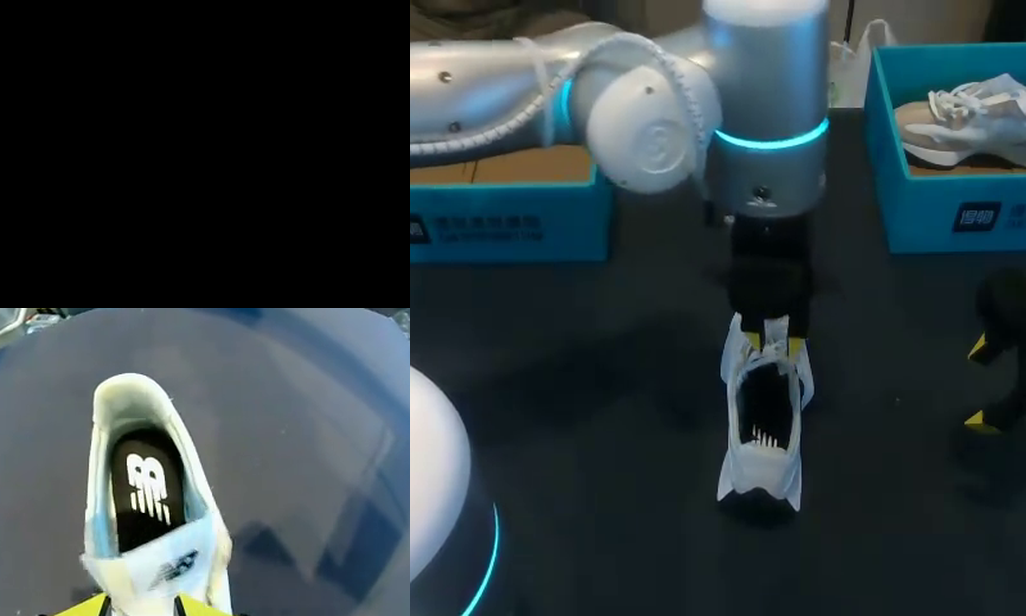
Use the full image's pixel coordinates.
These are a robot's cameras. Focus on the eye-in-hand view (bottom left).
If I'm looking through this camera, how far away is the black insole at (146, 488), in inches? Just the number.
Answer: 7.6
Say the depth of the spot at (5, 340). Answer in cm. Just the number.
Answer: 105.0
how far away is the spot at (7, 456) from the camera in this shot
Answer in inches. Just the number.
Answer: 8.9
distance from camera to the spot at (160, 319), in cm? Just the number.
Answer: 32.2
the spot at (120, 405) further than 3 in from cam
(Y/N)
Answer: Y
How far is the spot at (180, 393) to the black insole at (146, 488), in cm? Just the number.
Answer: 13.3
